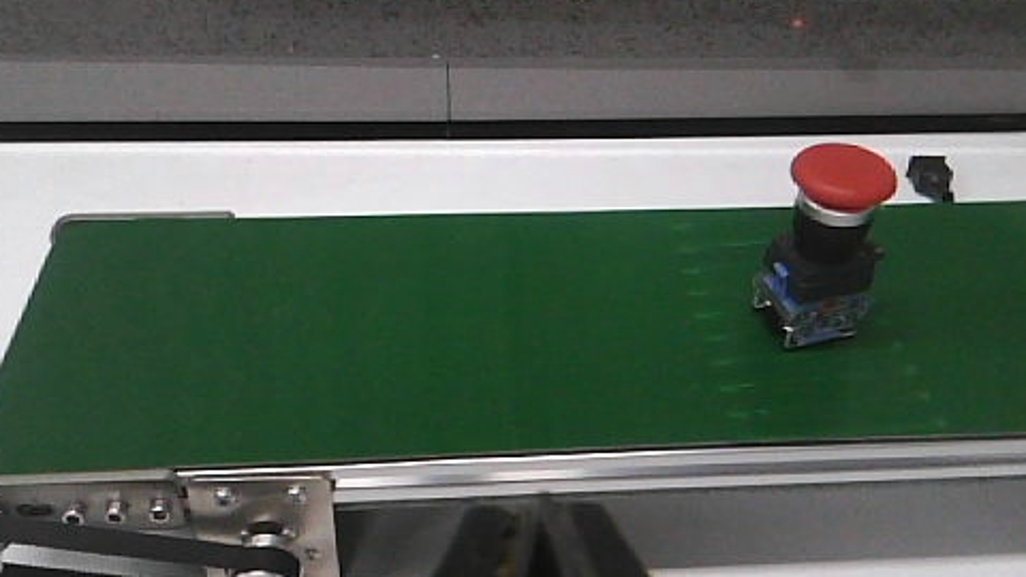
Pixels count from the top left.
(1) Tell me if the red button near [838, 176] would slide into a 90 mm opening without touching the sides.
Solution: Yes
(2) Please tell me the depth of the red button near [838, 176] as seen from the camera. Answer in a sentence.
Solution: The camera is separated from the red button near [838, 176] by 38.0 cm.
